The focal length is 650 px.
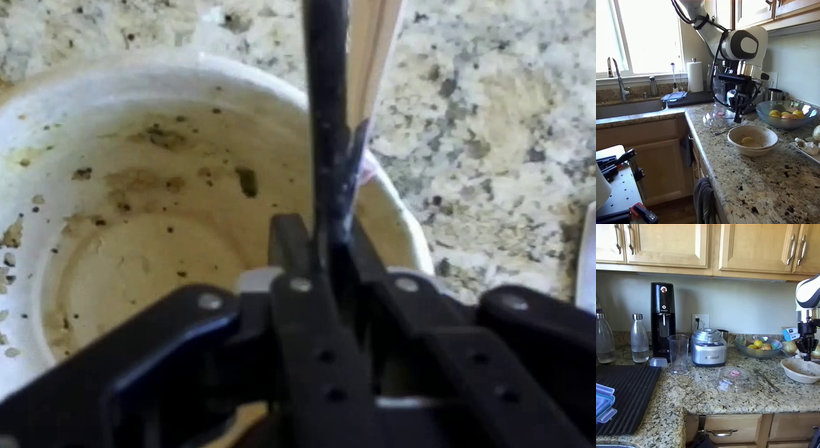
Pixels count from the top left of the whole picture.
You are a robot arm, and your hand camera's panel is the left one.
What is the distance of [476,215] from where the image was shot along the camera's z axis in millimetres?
313

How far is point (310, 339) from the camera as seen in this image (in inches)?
4.07

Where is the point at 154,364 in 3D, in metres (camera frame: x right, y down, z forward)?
(-0.023, 0.022, 0.100)

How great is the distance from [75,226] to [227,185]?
69 mm

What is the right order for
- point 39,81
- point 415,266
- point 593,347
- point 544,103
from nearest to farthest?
point 593,347
point 39,81
point 415,266
point 544,103

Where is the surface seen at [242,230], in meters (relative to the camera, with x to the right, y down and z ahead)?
(-0.025, 0.003, 0.286)

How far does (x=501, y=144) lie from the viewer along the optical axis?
12.25 inches

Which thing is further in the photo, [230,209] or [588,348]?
[230,209]

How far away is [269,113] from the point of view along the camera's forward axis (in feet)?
0.767

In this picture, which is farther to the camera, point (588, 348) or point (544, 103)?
point (544, 103)

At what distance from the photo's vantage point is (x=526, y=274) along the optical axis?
1.055 ft

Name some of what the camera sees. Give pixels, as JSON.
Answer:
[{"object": "fork", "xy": [344, 38]}]

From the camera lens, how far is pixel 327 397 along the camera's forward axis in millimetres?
90

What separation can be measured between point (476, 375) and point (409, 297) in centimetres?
3.3

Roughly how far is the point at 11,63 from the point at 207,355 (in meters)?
0.208

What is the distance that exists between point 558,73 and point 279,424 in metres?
0.266

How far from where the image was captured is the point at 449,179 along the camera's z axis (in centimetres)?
30.9

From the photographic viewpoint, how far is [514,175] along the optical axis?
314 mm
